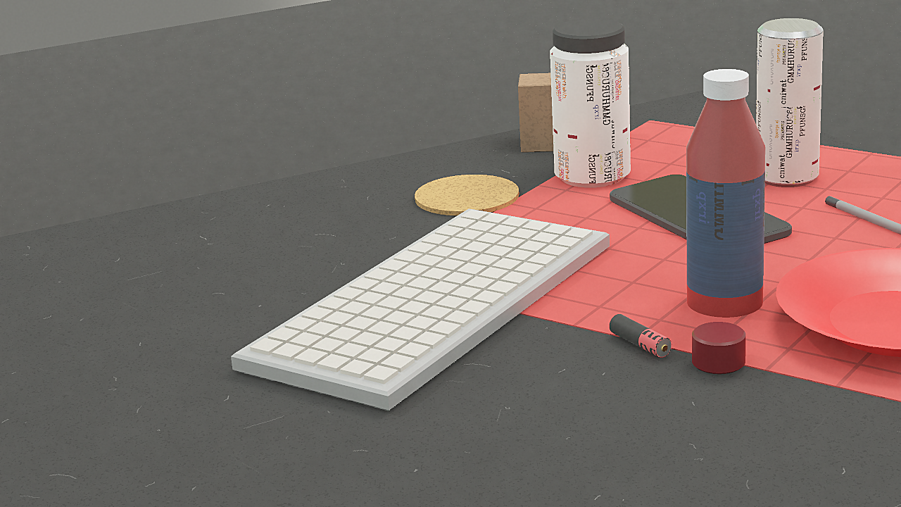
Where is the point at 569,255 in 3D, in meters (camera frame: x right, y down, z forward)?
(0.089, 0.001, 1.218)

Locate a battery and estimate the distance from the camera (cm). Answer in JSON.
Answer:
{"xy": [640, 335], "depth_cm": 108.8}

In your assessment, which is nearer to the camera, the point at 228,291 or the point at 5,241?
the point at 228,291

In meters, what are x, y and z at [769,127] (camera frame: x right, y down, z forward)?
(0.266, -0.105, 1.346)

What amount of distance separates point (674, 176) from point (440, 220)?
0.676 feet

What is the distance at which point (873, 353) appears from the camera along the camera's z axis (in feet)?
3.503

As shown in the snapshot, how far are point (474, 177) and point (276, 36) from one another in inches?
164.71

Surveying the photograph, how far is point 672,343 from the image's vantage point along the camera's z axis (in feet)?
3.611

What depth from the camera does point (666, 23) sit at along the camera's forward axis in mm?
5362

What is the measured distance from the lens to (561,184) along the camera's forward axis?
140.3 centimetres

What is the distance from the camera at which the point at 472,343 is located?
3.630 ft

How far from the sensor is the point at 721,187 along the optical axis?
109.7 centimetres

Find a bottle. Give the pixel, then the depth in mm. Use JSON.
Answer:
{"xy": [725, 201], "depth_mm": 1100}

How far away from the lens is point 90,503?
3.123 ft

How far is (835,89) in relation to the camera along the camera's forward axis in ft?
15.033

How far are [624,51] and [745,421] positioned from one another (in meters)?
0.455

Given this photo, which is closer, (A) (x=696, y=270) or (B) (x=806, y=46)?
(A) (x=696, y=270)

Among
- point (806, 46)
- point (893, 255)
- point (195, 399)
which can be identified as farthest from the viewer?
point (806, 46)

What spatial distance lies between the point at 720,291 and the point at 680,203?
20.4 centimetres
